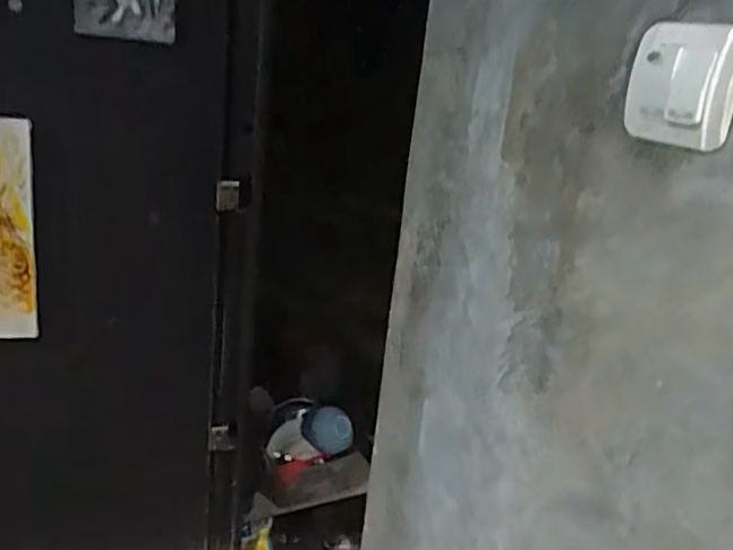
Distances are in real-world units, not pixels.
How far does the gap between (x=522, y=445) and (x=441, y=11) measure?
50.9 cm

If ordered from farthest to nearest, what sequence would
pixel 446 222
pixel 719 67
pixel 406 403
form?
pixel 406 403
pixel 446 222
pixel 719 67

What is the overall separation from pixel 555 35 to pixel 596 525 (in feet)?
1.402

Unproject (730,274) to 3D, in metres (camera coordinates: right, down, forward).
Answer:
(0.243, 0.000, 0.458)

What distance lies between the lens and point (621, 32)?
20.97 inches

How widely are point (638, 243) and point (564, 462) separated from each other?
20.7 cm

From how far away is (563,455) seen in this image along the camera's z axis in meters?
0.602

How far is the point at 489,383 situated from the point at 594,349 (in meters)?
0.153

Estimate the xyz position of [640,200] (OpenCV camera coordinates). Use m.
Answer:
(0.209, -0.057, 0.520)

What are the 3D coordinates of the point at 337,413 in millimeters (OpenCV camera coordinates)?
(-108, 507, 2483)

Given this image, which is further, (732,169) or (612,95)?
(612,95)

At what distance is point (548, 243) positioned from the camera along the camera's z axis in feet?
2.016

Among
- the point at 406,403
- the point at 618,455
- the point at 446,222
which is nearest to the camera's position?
the point at 618,455

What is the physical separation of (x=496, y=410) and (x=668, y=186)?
29.0 cm

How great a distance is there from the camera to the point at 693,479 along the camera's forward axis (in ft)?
1.590

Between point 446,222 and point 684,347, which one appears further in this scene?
point 446,222

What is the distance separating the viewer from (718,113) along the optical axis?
451 mm

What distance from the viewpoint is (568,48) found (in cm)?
59.2

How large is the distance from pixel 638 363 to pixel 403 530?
45.0 cm

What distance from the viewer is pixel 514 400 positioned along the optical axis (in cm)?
66.3

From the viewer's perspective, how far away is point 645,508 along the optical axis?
526 mm

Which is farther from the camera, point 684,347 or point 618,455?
point 618,455

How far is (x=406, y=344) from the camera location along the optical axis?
82.0cm
